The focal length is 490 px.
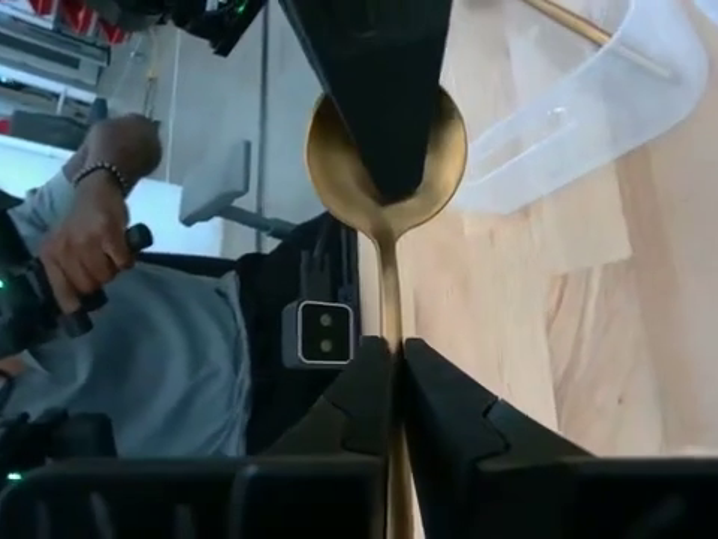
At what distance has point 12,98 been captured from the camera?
308.4cm

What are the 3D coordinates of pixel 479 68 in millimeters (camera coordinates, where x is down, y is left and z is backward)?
(-127, -76, -305)

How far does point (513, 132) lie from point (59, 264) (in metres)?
0.360

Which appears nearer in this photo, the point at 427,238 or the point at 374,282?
the point at 427,238

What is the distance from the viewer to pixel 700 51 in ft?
0.669

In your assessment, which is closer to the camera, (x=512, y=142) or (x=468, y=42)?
(x=512, y=142)

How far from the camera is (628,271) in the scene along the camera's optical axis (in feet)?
0.712

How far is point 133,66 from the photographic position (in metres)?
3.562

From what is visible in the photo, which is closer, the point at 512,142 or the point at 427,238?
the point at 512,142

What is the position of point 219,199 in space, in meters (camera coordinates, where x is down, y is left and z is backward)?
(-0.106, 0.212, -0.734)

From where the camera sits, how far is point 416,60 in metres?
0.097

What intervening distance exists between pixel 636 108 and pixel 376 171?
0.590ft

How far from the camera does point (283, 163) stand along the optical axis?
195.9 centimetres

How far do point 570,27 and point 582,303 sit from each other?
146 mm

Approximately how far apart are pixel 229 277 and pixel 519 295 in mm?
660

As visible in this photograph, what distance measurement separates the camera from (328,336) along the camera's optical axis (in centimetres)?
34.5

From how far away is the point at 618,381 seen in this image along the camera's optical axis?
0.703 feet
